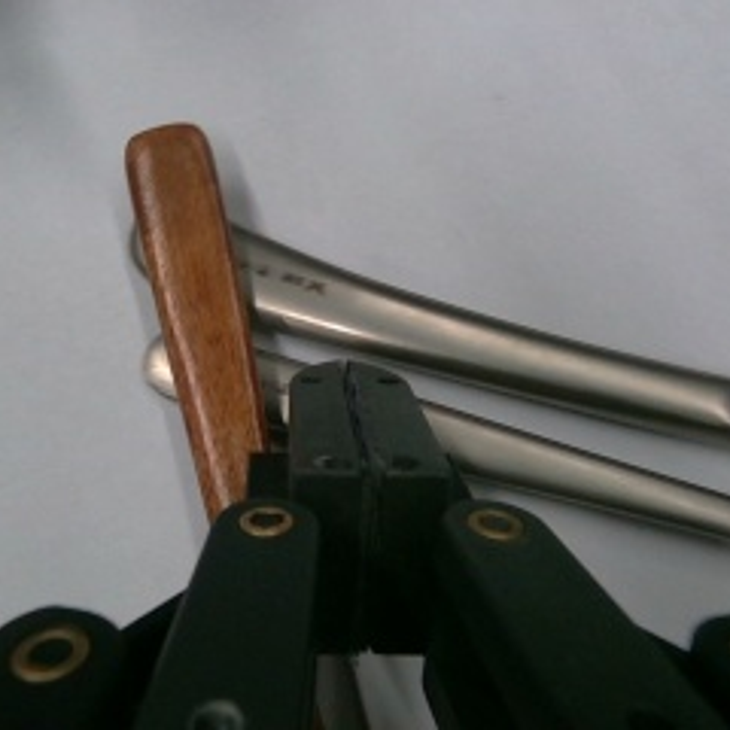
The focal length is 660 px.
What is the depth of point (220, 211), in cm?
11.2
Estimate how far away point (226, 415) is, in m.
0.089
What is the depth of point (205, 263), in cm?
9.9
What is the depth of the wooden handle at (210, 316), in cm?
8.9
